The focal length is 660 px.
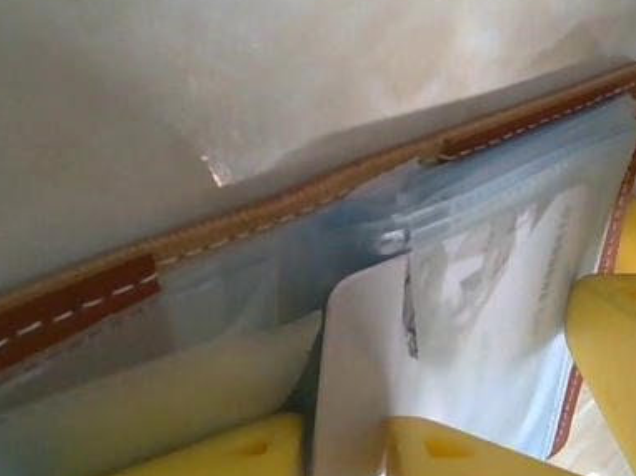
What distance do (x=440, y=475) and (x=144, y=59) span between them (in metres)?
0.05

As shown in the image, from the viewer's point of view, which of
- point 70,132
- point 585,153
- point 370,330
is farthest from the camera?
point 585,153

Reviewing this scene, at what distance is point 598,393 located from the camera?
0.12 m

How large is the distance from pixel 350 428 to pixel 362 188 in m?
0.04

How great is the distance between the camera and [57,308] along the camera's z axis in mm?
65

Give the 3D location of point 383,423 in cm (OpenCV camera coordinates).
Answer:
(1.0, 2.8, 9.9)

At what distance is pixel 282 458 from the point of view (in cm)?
7.7

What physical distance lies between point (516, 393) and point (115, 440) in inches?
3.21

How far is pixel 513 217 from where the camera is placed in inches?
3.97

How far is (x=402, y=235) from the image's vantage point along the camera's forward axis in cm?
8.6

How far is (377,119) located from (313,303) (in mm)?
25

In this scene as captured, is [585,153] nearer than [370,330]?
No

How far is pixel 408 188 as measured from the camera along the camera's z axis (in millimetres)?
85

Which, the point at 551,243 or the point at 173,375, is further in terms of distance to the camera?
the point at 551,243

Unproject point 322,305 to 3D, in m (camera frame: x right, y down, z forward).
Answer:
(0.001, 0.009, 0.086)

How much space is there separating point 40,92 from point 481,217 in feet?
0.20

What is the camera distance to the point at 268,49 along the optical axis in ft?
0.22

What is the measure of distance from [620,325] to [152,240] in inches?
3.03

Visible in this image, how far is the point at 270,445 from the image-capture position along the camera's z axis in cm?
8.1

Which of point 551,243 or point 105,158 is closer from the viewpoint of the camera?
point 105,158

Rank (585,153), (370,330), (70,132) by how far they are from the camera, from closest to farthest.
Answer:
(70,132) < (370,330) < (585,153)

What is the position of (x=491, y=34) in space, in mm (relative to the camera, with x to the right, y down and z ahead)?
(24, -28, 88)

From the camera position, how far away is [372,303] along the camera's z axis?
87 millimetres
